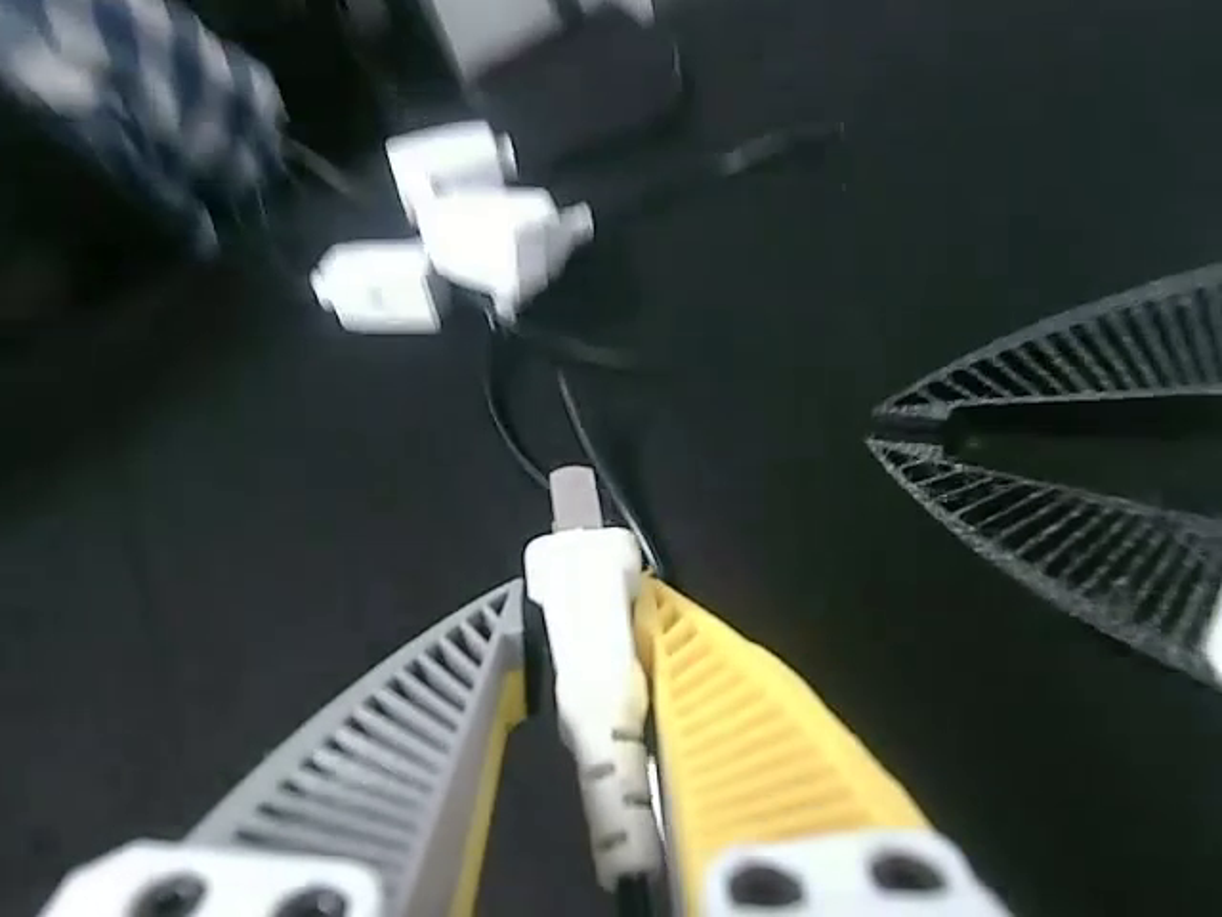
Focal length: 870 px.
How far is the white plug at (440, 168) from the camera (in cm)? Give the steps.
Physical size ≈ 4.4 cm
Opposite edges: (396, 182), (511, 146)
Size in pixels = √((511 - 396)² + (182 - 146)²) = 121 px
Depth = focal length · physical size / size in pixels = 870 · 4.4 / 121 = 31.6 cm
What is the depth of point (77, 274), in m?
0.391
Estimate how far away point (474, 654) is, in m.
0.110
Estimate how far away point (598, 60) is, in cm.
38.2
